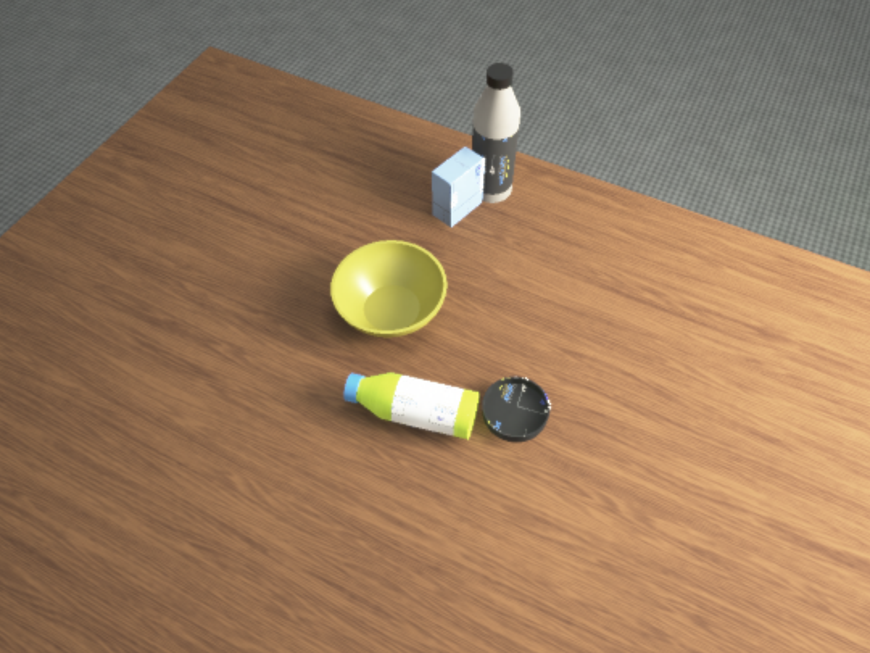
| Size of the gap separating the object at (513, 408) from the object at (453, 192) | 0.237 m |
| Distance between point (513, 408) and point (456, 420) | 0.080 m |
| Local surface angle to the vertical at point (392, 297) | 90° |
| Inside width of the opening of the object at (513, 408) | 0.069 m |
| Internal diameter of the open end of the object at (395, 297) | 0.124 m |
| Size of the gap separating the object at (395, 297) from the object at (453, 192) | 0.080 m |
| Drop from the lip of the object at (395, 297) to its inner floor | 0.045 m |
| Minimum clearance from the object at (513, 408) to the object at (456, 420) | 0.005 m |
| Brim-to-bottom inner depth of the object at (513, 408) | 0.011 m |
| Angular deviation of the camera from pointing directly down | 34° |
